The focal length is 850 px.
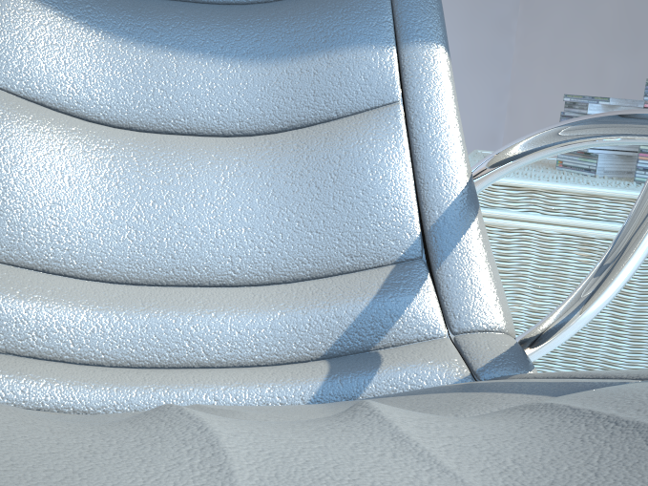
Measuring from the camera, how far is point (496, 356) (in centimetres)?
86

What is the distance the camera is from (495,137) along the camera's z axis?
13.2 feet

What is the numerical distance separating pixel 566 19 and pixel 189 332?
3097 mm

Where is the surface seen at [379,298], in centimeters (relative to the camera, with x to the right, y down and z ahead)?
(6, 6, 90)

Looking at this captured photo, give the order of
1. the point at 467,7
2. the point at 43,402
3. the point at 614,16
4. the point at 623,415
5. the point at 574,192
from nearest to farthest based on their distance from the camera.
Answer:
the point at 623,415, the point at 43,402, the point at 574,192, the point at 614,16, the point at 467,7

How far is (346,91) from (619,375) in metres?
0.51

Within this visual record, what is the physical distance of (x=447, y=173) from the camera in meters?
0.98

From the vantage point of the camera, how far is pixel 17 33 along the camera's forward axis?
3.06ft

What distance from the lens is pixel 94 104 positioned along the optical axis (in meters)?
0.95

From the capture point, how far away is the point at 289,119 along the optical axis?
3.31 ft

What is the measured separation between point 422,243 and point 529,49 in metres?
3.11

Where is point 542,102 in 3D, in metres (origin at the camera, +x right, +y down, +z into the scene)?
(0.95, -0.61, 3.70)

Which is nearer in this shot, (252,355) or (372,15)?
(252,355)

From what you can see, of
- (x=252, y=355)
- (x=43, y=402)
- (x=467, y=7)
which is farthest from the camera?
(x=467, y=7)

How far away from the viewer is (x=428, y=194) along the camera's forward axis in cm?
97

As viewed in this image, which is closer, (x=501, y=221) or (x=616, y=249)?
(x=616, y=249)

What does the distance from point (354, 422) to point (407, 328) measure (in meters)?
0.44

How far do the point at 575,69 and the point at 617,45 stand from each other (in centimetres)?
28

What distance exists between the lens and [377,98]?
102cm

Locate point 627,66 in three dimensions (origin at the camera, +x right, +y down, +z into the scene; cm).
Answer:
(112, -65, 314)

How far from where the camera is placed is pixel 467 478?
1.23 feet

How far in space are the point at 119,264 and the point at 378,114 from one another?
36 centimetres

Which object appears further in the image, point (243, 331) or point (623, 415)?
point (243, 331)
